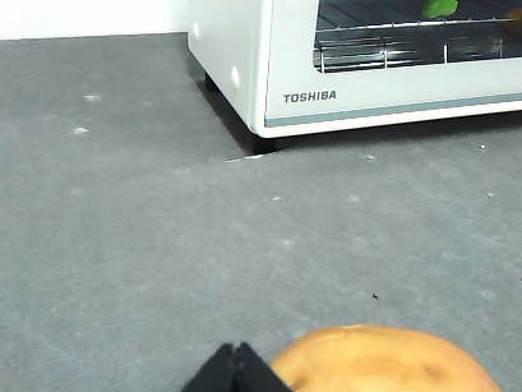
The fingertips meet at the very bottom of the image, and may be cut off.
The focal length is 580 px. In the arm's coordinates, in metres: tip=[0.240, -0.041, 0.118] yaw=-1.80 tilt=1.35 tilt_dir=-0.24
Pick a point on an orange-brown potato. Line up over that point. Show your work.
Orange-brown potato: at (398, 391)
Going straight down, the gripper lands: below the picture
Error right in the picture ≈ 0.055 m
Error up in the picture ≈ 0.047 m
Picture right, in the arm's axes = (cos(yaw), sin(yaw)) = (cos(-1.80), sin(-1.80)) = (-0.227, -0.974)
Picture up, in the arm's axes = (-sin(yaw), cos(yaw)) = (0.974, -0.227)
Move = error right · picture right + error up · picture up = 0.055 · (-0.227, -0.974) + 0.047 · (0.974, -0.227) = (0.033, -0.064) m
New position = tip + move = (0.240, -0.041) + (0.033, -0.064) = (0.273, -0.105) m
Distance to move = √(0.033² + (-0.064)²) = 0.072 m
Lined up before the move (within 0.02 m)? 0.072 ≥ 0.02, so no
